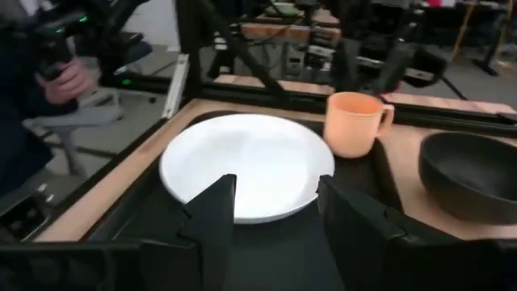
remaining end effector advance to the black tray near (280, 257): 12.9 centimeters
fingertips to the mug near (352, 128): 32.7 centimeters
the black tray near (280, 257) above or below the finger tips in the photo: below
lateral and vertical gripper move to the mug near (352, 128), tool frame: right: 13.6 centimeters, then down: 6.5 centimeters
